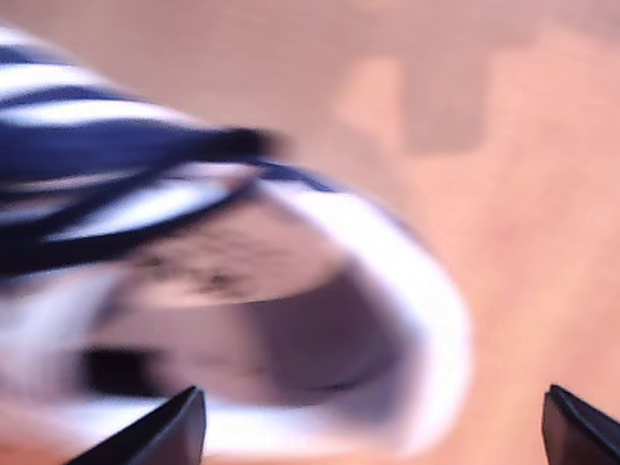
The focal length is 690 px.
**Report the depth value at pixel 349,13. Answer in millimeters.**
258 millimeters

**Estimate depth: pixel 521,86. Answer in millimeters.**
263 millimeters

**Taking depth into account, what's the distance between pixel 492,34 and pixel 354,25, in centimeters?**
5.2 centimeters

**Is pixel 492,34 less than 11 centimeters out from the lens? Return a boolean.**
false

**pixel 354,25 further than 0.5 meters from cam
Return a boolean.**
false

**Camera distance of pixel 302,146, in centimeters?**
26.0 centimeters

